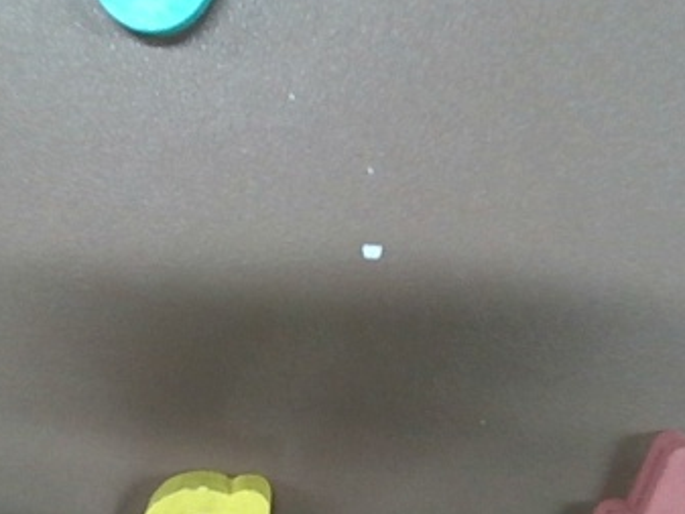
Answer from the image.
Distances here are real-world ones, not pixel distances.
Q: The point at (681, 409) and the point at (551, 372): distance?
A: 27 mm.
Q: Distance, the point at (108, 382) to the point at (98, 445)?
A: 13 mm.
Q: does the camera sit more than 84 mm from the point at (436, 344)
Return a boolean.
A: True
